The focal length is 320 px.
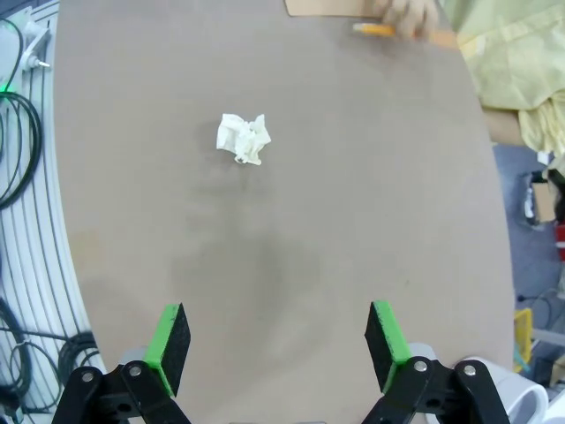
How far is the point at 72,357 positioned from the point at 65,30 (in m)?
0.506

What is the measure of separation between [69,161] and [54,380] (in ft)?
1.337

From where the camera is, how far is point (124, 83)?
12.76 inches

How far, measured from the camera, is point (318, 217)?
1.183 ft

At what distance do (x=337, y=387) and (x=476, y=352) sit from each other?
0.762 feet

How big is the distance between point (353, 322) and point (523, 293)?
184.5 cm

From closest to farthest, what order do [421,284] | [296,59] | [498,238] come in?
[296,59] < [421,284] < [498,238]

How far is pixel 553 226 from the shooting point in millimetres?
1589

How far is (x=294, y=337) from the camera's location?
0.354 meters

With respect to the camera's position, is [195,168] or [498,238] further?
[498,238]

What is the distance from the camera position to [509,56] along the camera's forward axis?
0.395 meters

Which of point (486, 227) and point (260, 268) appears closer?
point (260, 268)

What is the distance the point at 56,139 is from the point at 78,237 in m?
0.122

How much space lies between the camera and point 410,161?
0.384m

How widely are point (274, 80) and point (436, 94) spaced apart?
23.1 centimetres

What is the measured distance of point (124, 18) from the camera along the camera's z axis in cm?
32.2

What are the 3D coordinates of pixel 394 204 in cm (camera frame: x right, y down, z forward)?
(13.6, -1.9, 37.8)

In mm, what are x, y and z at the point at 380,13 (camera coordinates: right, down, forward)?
(133, -281, 361)

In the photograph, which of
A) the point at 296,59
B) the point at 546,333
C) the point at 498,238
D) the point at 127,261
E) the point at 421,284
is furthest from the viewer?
the point at 546,333

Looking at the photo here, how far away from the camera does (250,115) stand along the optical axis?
35.0 centimetres

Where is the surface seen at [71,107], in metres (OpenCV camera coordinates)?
(-0.256, -0.136, 0.312)

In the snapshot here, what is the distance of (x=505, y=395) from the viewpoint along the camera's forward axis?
0.282 meters

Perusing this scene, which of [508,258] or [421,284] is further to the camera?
[508,258]
